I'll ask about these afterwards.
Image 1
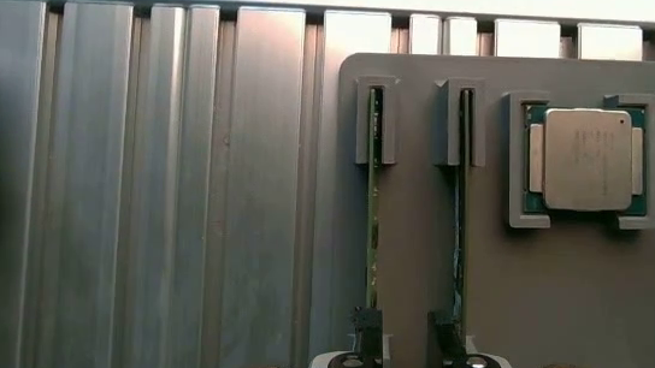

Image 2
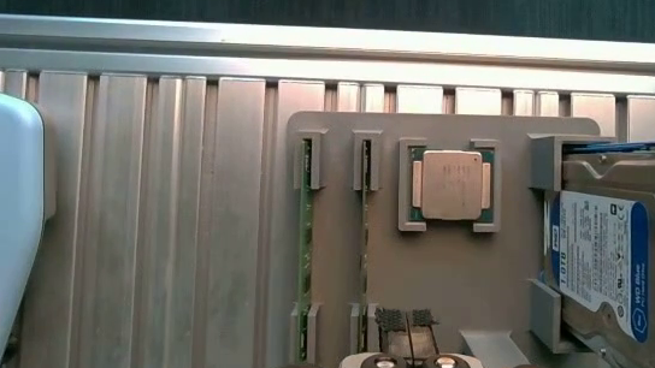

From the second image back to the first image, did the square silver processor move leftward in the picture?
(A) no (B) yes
(A)
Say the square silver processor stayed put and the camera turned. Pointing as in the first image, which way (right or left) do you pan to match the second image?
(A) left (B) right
(B)
